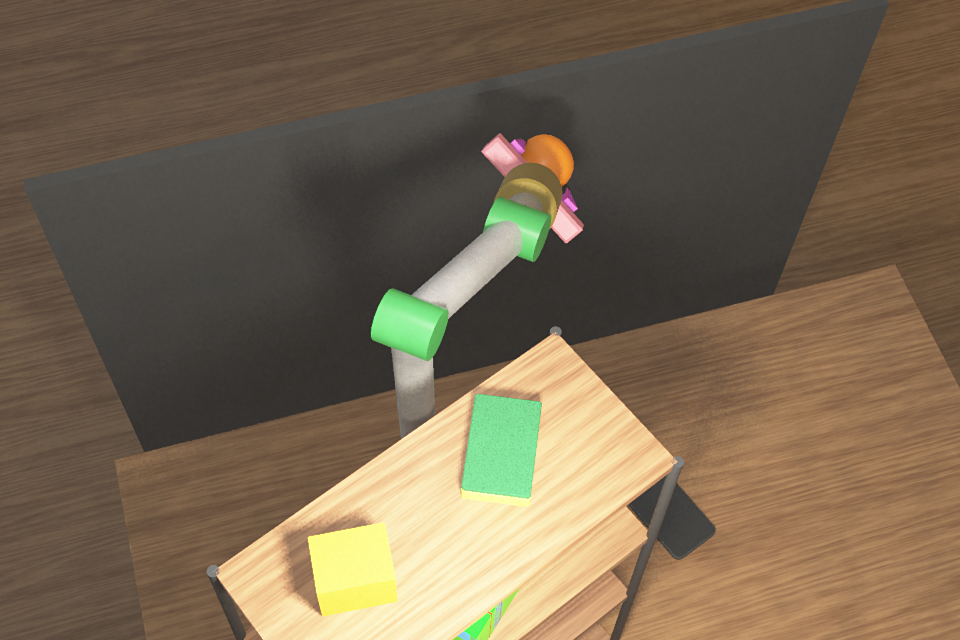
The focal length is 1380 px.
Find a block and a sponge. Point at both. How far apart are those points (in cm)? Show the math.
Block: pixel (353, 569), depth ≈ 117.4 cm
Sponge: pixel (501, 450), depth ≈ 127.0 cm
Difference in the image plane ≈ 15.8 cm
Depth difference = 127.0 - 117.4 = 9.6 cm
Total distance = √(difference in the image plane² + depth difference²) = √(15.8² + 9.6²) = 18.5 cm
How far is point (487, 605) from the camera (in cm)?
122.2
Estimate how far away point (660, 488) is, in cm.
190.1
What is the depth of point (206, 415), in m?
2.41
